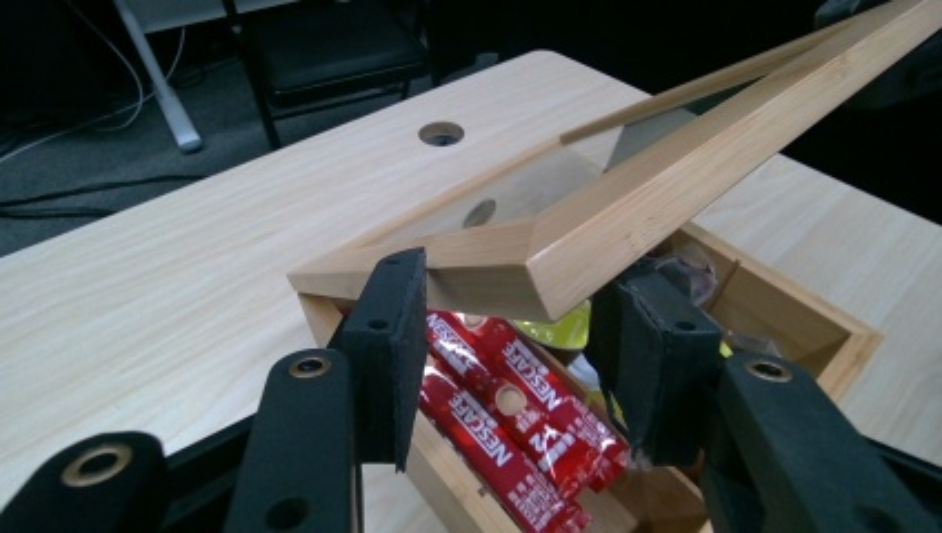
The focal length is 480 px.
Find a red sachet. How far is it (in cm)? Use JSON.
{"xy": [525, 494], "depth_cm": 20.5}
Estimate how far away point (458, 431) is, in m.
0.22
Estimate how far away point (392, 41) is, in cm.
119.0
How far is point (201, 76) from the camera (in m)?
1.97
